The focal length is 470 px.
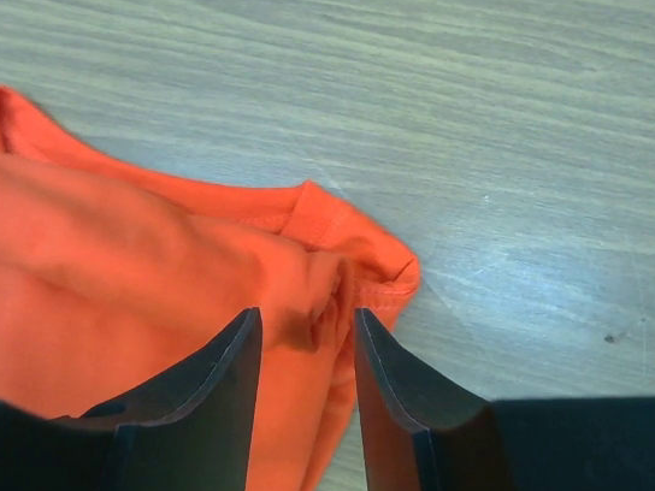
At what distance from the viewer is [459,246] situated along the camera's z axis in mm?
231

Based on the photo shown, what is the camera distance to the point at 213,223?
0.677ft

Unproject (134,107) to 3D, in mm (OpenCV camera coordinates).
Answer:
(-103, -73, 252)

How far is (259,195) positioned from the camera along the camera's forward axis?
23.6 centimetres

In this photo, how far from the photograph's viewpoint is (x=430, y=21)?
0.237 meters

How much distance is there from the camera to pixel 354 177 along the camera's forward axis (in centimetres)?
23.8

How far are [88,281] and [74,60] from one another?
140 millimetres

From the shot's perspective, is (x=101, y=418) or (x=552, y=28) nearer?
(x=101, y=418)

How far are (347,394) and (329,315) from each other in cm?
4.5

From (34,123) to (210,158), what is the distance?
100 millimetres

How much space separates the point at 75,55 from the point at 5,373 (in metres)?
0.168

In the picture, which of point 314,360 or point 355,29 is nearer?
point 314,360

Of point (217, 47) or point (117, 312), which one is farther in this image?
point (217, 47)

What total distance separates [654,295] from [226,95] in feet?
0.759

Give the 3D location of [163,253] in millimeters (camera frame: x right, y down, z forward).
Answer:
(-66, 3, 190)

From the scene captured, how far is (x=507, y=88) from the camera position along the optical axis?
23.2cm

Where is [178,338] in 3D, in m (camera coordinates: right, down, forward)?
(-0.068, 0.043, 0.216)

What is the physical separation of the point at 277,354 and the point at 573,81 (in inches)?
7.49

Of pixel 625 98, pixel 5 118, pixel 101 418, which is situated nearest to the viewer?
pixel 101 418

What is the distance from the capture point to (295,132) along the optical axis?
0.242 metres

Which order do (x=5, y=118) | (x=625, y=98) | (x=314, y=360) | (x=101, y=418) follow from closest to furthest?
(x=101, y=418) < (x=314, y=360) < (x=625, y=98) < (x=5, y=118)

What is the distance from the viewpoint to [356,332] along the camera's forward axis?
137mm

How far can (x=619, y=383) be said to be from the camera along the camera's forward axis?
0.221m
